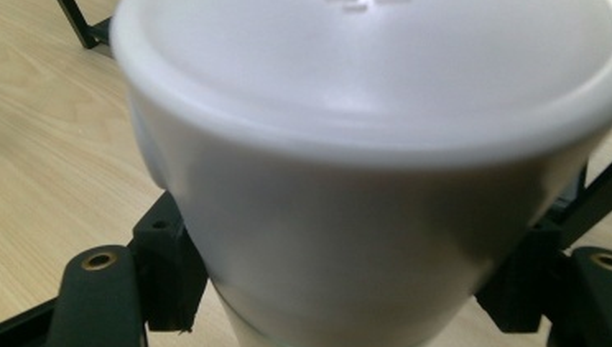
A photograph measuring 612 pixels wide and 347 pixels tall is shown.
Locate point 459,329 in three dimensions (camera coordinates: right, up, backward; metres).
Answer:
(0.063, -0.064, -0.149)

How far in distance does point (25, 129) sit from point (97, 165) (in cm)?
7.3

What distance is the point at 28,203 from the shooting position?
19.7 cm

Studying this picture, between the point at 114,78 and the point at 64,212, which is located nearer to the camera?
the point at 64,212

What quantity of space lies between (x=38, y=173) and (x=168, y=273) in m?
0.195

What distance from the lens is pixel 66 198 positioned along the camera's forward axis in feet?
0.654

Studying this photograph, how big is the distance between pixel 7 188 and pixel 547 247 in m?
0.260

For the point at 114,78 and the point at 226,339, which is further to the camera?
the point at 114,78

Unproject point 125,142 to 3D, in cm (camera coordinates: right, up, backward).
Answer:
(-11.6, 2.0, -22.6)

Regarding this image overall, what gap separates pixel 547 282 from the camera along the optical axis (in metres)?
0.075

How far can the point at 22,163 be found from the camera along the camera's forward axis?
0.217m

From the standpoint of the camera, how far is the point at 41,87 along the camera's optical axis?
26.7cm

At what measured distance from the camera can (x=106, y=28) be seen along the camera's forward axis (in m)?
0.292

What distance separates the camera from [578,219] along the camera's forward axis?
0.165 m

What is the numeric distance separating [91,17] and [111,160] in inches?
8.20

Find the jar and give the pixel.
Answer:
(359, 214)

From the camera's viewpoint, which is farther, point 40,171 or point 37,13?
point 37,13

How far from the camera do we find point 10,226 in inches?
7.41
